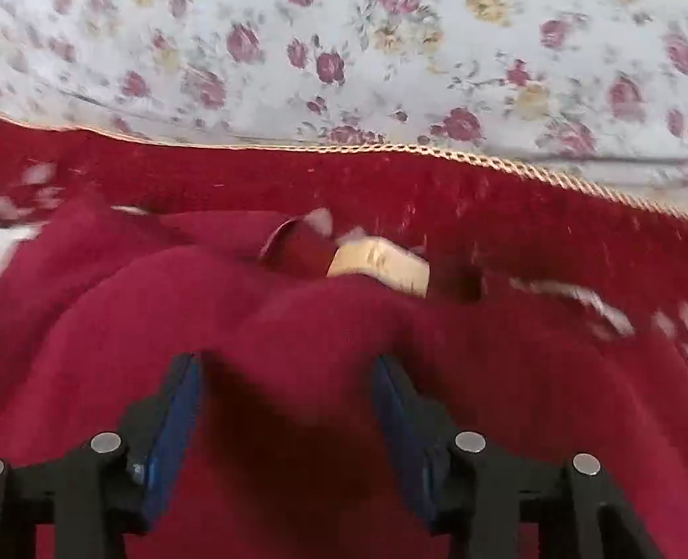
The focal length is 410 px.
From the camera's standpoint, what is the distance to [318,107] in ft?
0.854

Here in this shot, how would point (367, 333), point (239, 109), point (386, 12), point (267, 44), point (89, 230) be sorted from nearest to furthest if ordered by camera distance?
point (367, 333), point (89, 230), point (386, 12), point (267, 44), point (239, 109)

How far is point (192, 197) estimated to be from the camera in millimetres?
256

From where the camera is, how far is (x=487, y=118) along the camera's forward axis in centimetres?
23.1

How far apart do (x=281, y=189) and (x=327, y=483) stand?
0.617 ft

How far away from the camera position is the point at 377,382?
4.51 inches

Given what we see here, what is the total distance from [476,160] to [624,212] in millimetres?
111

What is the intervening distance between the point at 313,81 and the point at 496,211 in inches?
5.66

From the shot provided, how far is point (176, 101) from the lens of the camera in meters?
0.282

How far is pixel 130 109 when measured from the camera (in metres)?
0.299

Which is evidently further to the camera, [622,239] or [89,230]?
[622,239]

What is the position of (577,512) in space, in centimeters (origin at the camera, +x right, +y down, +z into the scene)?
(4.5, 4.3, 5.8)

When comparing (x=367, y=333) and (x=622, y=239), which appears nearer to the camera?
(x=367, y=333)

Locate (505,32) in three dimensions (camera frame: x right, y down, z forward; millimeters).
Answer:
(103, -143, 198)

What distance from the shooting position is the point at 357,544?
0.335ft

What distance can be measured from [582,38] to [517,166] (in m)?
0.097

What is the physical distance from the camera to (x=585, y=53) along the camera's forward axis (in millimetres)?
188
